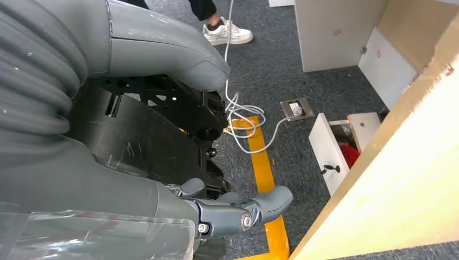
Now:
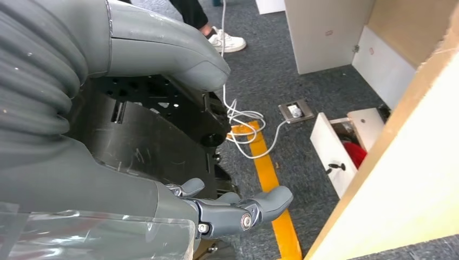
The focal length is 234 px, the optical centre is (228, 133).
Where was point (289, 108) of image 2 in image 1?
[290, 105]
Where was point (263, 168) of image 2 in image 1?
[259, 164]
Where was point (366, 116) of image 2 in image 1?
[365, 120]
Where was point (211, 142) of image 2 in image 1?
[207, 136]
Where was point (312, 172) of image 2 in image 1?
[307, 171]
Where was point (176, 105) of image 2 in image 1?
[174, 99]
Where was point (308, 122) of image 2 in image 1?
[308, 121]
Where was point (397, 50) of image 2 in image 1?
[404, 55]
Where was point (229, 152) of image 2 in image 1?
[227, 145]
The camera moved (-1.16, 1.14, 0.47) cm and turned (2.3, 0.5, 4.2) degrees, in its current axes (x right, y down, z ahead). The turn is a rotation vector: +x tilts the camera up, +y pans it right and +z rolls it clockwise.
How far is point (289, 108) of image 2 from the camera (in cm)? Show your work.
In image 1: (290, 105)
Lens distortion: small
Corrected for the turn = (290, 105) rotated by (-2.3, -0.5, -4.2) degrees = (286, 110)
Shift in x = 286 - 289 = -3 px, too small to triangulate
Depth ≈ 112.3 cm
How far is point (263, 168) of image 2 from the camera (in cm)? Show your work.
In image 1: (259, 164)
Lens distortion: small
Corrected for the turn = (259, 164) rotated by (-2.3, -0.5, -4.2) degrees = (260, 171)
Shift in x = 260 - 263 = -3 px, too small to triangulate
Depth ≈ 95.3 cm
